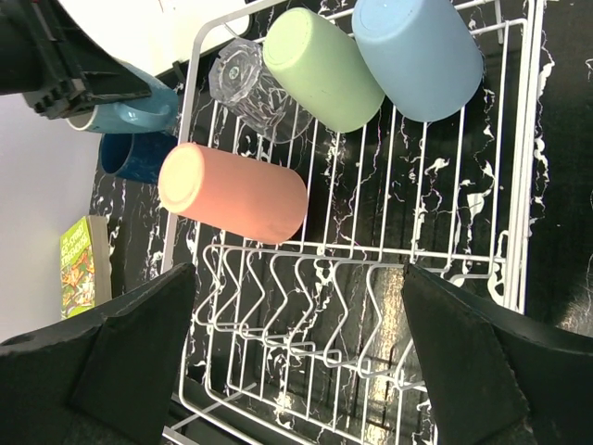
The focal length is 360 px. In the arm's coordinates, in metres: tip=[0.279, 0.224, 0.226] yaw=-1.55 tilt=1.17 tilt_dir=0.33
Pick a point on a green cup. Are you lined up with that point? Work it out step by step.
Green cup: at (311, 57)
Going straight down, the gripper lands at: (439, 286)
Offset right in the picture ≈ -0.046 m
Offset up in the picture ≈ 0.172 m
Picture right, in the arm's axes = (cos(yaw), sin(yaw)) = (cos(-1.55), sin(-1.55)) = (0.021, -1.000)
Picture up, in the arm's axes = (-sin(yaw), cos(yaw)) = (1.000, 0.021)
Move = offset right · picture right + offset up · picture up = -0.046 · (0.021, -1.000) + 0.172 · (1.000, 0.021) = (0.171, 0.050) m
New position = tip + move = (0.279, 0.224) + (0.171, 0.050) = (0.450, 0.274) m
Distance to move = √(0.171² + 0.050²) = 0.178 m
Lined up (within 0.02 m)? 0.178 ≥ 0.02, so no
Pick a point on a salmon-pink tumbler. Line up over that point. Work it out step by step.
Salmon-pink tumbler: at (246, 197)
Going straight down, the gripper lands at: (439, 286)
Offset right in the picture ≈ -0.127 m
Offset up in the picture ≈ 0.079 m
Picture right, in the arm's axes = (cos(yaw), sin(yaw)) = (cos(-1.55), sin(-1.55)) = (0.021, -1.000)
Picture up, in the arm's axes = (-sin(yaw), cos(yaw)) = (1.000, 0.021)
Move = offset right · picture right + offset up · picture up = -0.127 · (0.021, -1.000) + 0.079 · (1.000, 0.021) = (0.076, 0.129) m
New position = tip + move = (0.279, 0.224) + (0.076, 0.129) = (0.355, 0.353) m
Distance to move = √(0.076² + 0.129²) = 0.150 m
Lined up before moving (within 0.02 m)? 0.150 ≥ 0.02, so no
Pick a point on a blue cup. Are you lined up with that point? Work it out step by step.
Blue cup: at (421, 53)
Going straight down, the gripper lands at: (439, 286)
Offset right in the picture ≈ 0.032 m, after correcting for the viewing angle (in raw pixels, the point is left of the landing spot)
Offset up in the picture ≈ 0.150 m
Picture right, in the arm's axes = (cos(yaw), sin(yaw)) = (cos(-1.55), sin(-1.55)) = (0.021, -1.000)
Picture up, in the arm's axes = (-sin(yaw), cos(yaw)) = (1.000, 0.021)
Move = offset right · picture right + offset up · picture up = 0.032 · (0.021, -1.000) + 0.150 · (1.000, 0.021) = (0.151, -0.029) m
New position = tip + move = (0.279, 0.224) + (0.151, -0.029) = (0.430, 0.195) m
Distance to move = √(0.151² + (-0.029)²) = 0.154 m
Lined up (within 0.02 m)? 0.154 ≥ 0.02, so no
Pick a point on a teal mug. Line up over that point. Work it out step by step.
Teal mug: at (146, 115)
Going straight down, the gripper lands at: (439, 286)
Offset right in the picture ≈ -0.242 m
Offset up in the picture ≈ 0.181 m
Picture right, in the arm's axes = (cos(yaw), sin(yaw)) = (cos(-1.55), sin(-1.55)) = (0.021, -1.000)
Picture up, in the arm's axes = (-sin(yaw), cos(yaw)) = (1.000, 0.021)
Move = offset right · picture right + offset up · picture up = -0.242 · (0.021, -1.000) + 0.181 · (1.000, 0.021) = (0.176, 0.246) m
New position = tip + move = (0.279, 0.224) + (0.176, 0.246) = (0.455, 0.470) m
Distance to move = √(0.176² + 0.246²) = 0.302 m
Lined up before moving (within 0.02 m)? 0.302 ≥ 0.02, so no
